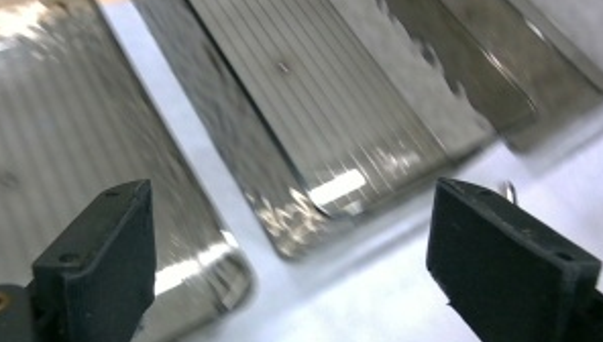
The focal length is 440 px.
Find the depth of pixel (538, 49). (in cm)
31.1 centimeters
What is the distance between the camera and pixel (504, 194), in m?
0.329 meters
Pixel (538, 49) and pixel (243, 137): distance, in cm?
21.2 centimeters
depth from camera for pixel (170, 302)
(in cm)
23.0 centimeters
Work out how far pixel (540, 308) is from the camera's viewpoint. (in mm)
74 millimeters
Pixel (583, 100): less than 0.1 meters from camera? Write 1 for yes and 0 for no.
0
